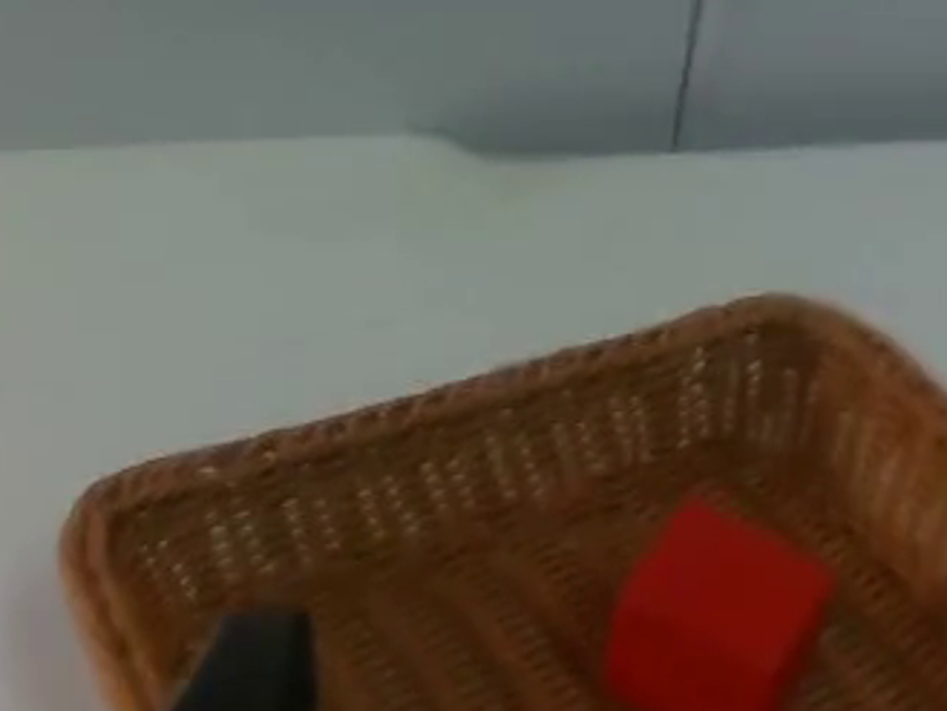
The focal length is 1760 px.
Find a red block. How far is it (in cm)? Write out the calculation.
Pixel: (718, 611)
Edge pixels: (625, 583), (799, 673)
Size in pixels = √((799 - 625)² + (673 - 583)²) = 196 px
Actual size ≈ 5.7 cm
Distance = focal length × actual size / size in pixels = 1760 × 5.7 / 196 = 51.2 cm
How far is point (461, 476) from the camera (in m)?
0.611
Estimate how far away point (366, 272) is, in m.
0.763
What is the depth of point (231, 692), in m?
0.134
